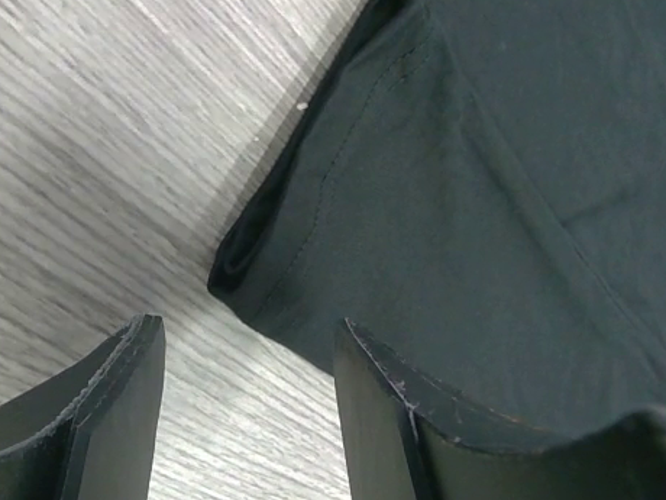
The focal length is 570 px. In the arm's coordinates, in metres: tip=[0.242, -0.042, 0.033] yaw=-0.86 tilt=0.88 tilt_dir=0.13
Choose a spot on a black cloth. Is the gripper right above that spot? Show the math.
Black cloth: at (492, 190)
Going straight down, the gripper lands at: (208, 316)
Gap right in the image ≈ 0.126 m
Gap up in the image ≈ 0.034 m
Image right, in the arm's axes = (cos(yaw), sin(yaw)) = (cos(-0.86), sin(-0.86)) = (0.652, -0.758)
Image up, in the arm's axes = (-sin(yaw), cos(yaw)) = (0.758, 0.652)
Move = gap right × image right + gap up × image up = 0.126 × (0.652, -0.758) + 0.034 × (0.758, 0.652) = (0.108, -0.073) m
Target = tip + move = (0.242, -0.042) + (0.108, -0.073) = (0.350, -0.115) m
Distance to move = √(0.108² + (-0.073)²) = 0.130 m
Lined up (within 0.02 m)? 0.130 ≥ 0.02, so no
